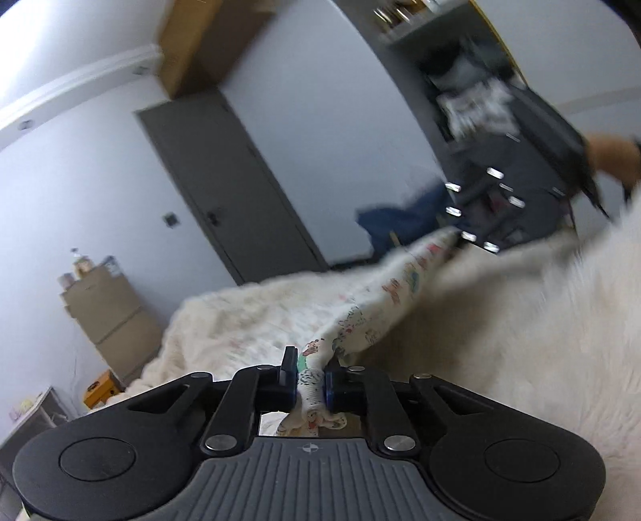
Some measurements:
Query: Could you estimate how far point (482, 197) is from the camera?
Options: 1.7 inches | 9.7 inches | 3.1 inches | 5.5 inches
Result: 9.7 inches
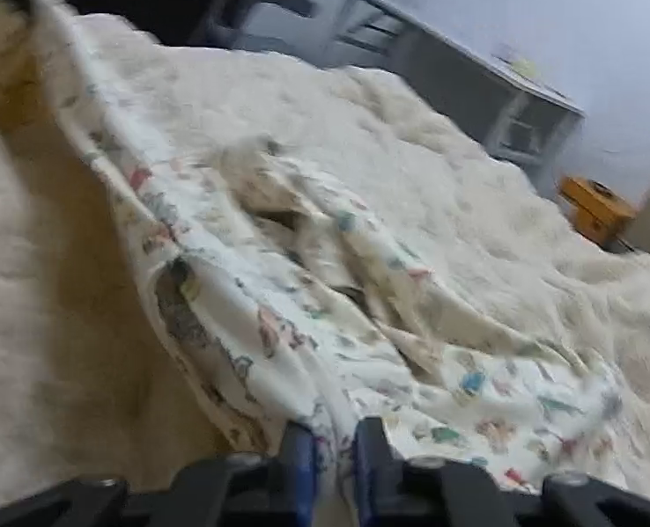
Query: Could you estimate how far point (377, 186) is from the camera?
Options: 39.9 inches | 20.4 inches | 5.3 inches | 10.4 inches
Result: 39.9 inches
